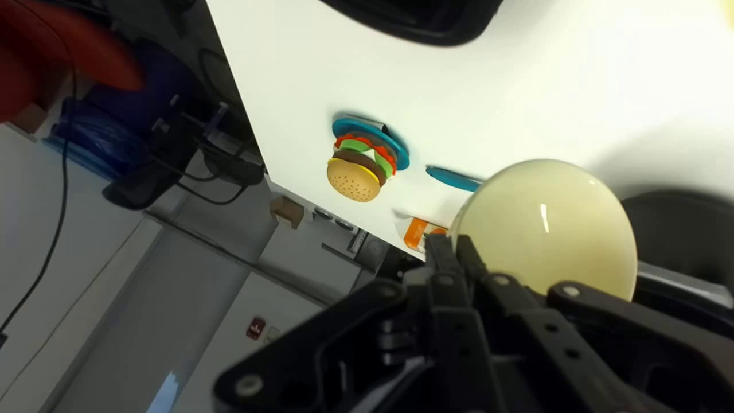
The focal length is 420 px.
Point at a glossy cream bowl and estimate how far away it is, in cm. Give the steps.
Location: (543, 221)
Edge pixels: (475, 193), (636, 263)
Apparent size = sqrt((636 - 475)^2 + (263 - 193)^2) = 176 px
Physical size ≈ 7.5 cm
Distance = focal length * physical size / apparent size = 420 * 7.5 / 176 = 17.9 cm
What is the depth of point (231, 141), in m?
2.159
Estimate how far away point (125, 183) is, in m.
2.005
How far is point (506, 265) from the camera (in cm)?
20.0
